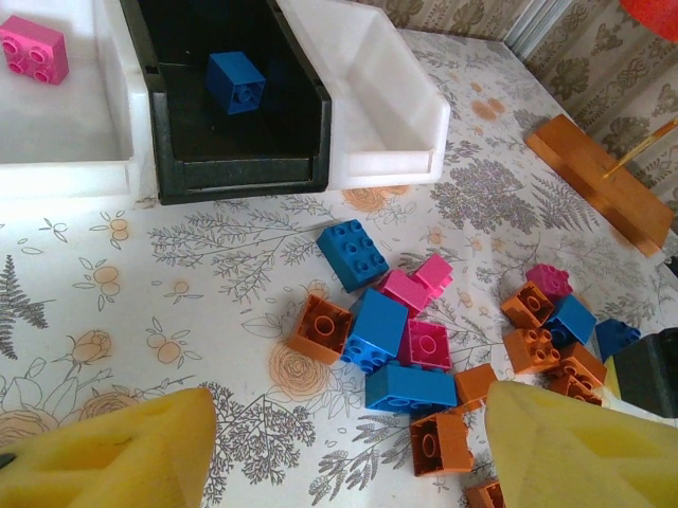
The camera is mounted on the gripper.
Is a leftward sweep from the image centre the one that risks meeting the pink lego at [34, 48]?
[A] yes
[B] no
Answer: [A]
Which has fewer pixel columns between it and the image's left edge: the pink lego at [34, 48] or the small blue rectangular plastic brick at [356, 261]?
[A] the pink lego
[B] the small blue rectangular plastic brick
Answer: [A]
